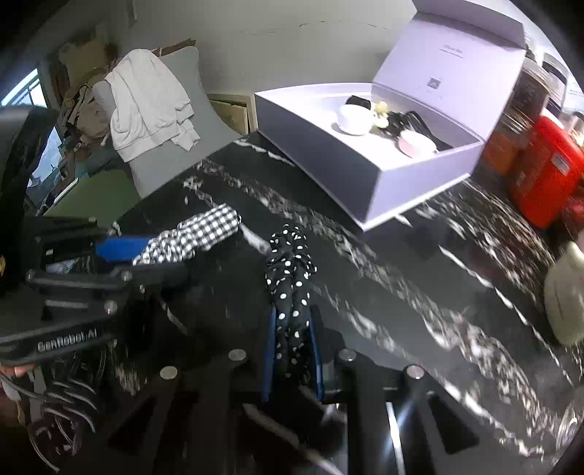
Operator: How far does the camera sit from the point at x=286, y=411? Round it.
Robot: 10cm.
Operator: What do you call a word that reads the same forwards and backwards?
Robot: It is called a palindrome.
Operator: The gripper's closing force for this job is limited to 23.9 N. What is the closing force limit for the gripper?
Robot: 23.9 N
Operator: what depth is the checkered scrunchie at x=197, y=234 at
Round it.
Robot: Approximately 15cm.
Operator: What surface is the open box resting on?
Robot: A black table with white marbled streaks
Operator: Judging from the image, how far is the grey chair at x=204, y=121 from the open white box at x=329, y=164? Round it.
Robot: That's roughly 80cm.
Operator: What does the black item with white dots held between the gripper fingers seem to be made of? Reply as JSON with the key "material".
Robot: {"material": "fabric"}
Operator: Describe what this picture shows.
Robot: A dark gripper reaches over a black marbled table holding a dotted black item, with a checkered item to the left, an open white box behind, and a chair with a white cloth on it in the background.
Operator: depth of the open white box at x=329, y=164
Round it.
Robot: 18cm.
